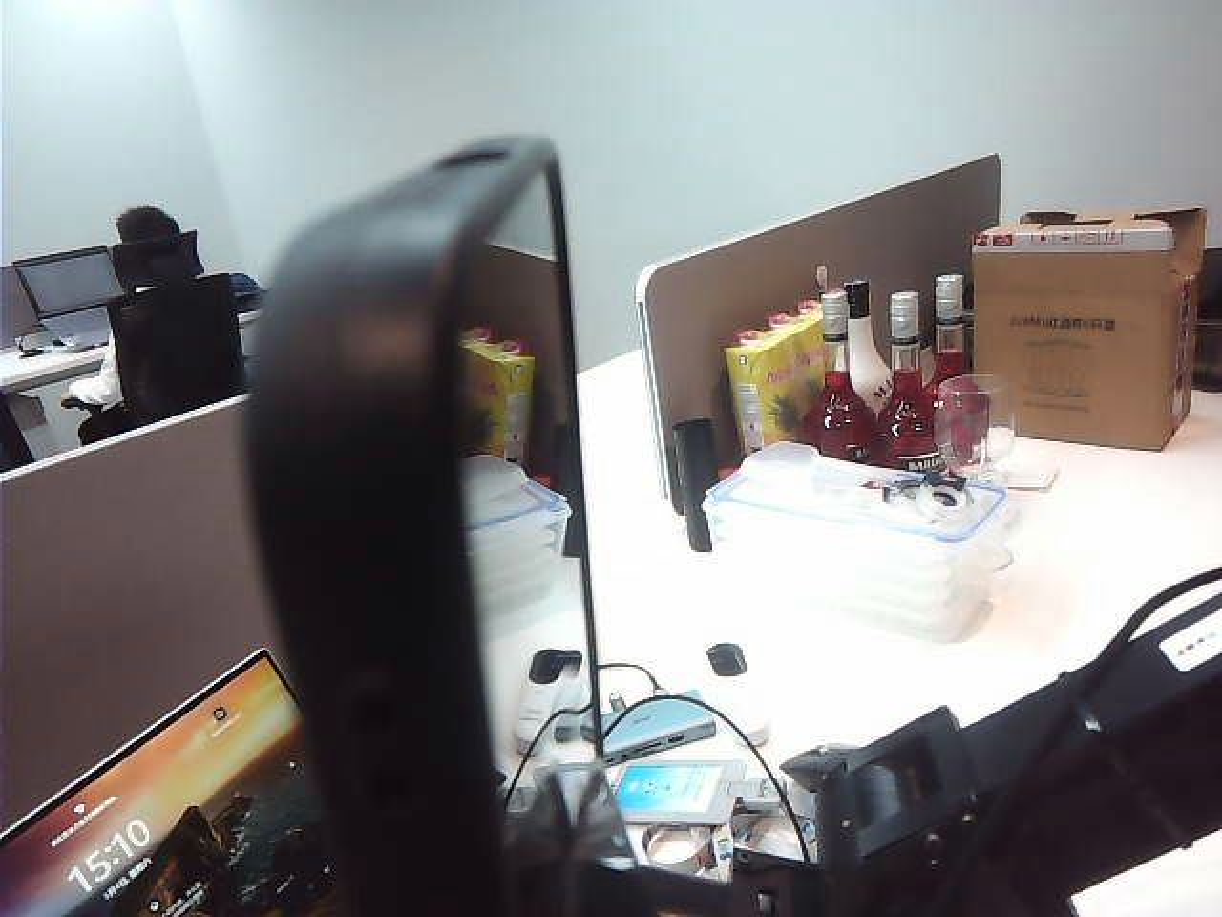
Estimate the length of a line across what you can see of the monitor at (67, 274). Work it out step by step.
Physical size ≈ 23.4 cm
Edges: (63, 253), (75, 311)
Size in pixels = √((75 − 63)² + (311 − 253)²) = 59 px
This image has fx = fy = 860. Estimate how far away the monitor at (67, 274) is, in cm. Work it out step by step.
Distance = focal length × physical size ÷ size in pixels = 860 × 23.4 ÷ 59 = 341.1 cm
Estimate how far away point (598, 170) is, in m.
2.859
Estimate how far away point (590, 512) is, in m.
1.231
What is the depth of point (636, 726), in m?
0.751
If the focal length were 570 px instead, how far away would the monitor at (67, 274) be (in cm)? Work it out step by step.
Distance = focal length × physical size ÷ size in pixels = 570 × 23.4 ÷ 59 = 226.1 cm
